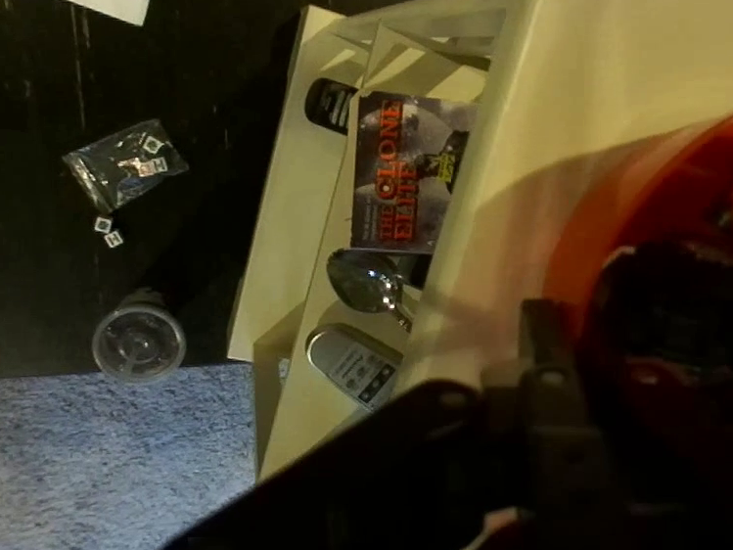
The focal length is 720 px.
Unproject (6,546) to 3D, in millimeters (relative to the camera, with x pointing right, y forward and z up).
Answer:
(-718, 1524, -546)

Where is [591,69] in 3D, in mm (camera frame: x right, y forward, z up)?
(59, 184, 54)

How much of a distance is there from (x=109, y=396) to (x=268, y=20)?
0.875m

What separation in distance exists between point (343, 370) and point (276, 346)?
358mm

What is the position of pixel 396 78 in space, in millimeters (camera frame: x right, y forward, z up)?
(22, 501, 137)

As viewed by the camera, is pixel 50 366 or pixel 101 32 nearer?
pixel 101 32

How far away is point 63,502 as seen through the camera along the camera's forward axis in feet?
4.959

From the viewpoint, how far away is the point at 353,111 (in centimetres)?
49.3

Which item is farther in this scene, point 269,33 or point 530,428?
point 269,33

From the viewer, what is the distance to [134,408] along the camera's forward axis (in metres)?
1.468

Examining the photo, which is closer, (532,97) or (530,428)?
(530,428)

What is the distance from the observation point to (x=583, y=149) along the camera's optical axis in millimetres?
189

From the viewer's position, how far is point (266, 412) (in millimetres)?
717

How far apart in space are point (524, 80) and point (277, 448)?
18.02 inches

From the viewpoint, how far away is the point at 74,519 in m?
1.526

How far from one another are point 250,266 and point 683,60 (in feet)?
2.415

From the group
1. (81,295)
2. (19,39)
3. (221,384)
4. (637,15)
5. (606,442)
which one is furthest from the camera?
(221,384)

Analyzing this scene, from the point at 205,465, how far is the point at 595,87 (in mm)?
1470

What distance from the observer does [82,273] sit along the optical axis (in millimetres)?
935

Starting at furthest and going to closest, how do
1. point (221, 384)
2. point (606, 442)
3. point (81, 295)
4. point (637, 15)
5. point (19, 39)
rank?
point (221, 384)
point (81, 295)
point (19, 39)
point (637, 15)
point (606, 442)

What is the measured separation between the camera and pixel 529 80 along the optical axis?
0.181m

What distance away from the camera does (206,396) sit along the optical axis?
1483 millimetres
